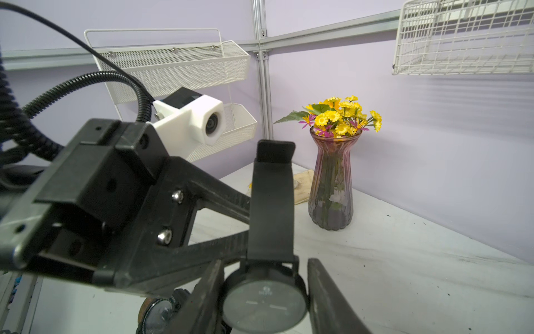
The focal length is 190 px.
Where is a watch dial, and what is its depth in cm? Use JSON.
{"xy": [264, 306], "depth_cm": 8.1}
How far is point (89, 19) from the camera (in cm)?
41.0
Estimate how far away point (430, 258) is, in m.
0.354
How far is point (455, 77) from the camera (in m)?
0.346
